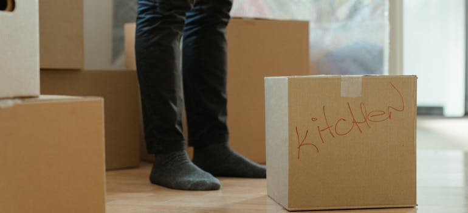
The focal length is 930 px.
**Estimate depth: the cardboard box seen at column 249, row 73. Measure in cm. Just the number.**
354

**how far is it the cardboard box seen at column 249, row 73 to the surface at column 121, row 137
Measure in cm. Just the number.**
54

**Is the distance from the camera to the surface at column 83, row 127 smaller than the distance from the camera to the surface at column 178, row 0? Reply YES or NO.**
YES

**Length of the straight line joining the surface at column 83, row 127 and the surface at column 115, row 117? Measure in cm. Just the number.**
117

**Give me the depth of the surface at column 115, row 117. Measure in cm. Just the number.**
342

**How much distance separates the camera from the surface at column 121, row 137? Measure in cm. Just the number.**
343

